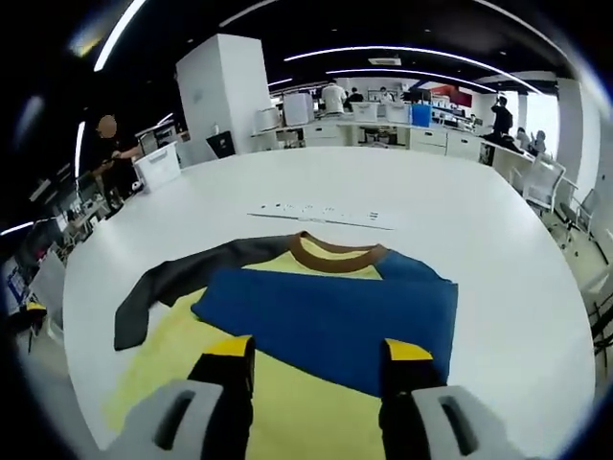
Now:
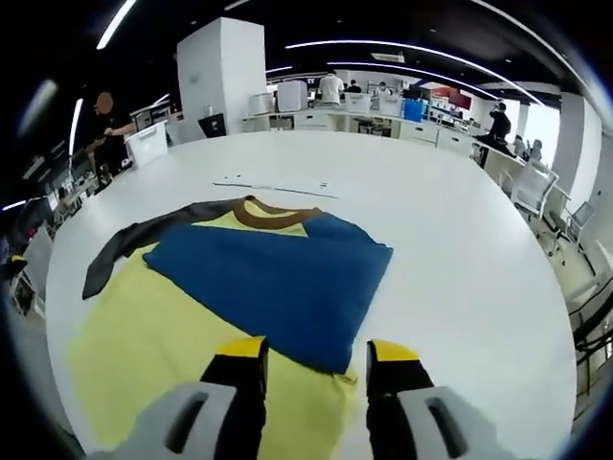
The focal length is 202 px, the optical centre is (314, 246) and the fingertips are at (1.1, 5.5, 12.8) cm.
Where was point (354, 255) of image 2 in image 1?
[431, 296]
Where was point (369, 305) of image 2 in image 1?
[451, 347]
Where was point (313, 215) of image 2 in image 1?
[382, 254]
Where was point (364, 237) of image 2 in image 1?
[432, 274]
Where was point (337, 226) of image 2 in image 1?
[405, 264]
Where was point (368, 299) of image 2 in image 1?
[450, 341]
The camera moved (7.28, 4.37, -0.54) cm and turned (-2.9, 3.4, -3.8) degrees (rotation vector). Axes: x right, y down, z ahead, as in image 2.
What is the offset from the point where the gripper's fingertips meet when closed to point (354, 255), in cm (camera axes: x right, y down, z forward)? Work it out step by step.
In image 1: (431, 296)
Lens distortion: too large to triangulate
Estimated depth ≈ 21.0 cm
Right of the camera ≈ 4.3 cm
Down from the camera ≈ 1.0 cm
From the fingertips = (right, down, depth) − fingertips = (4.3, 1.0, 21.0) − (1.1, 5.5, 12.8) = (3.2, -4.5, 8.2) cm
Between the fingers? no
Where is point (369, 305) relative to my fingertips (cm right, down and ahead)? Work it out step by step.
In image 1: (451, 347)
Lens distortion: too large to triangulate
Estimated depth ≈ 16.7 cm
Right of the camera ≈ 4.8 cm
Down from the camera ≈ 5.2 cm
From the fingertips = (right, down, depth) − fingertips = (4.8, 5.2, 16.7) − (1.1, 5.5, 12.8) = (3.7, -0.3, 3.9) cm
Between the fingers? no
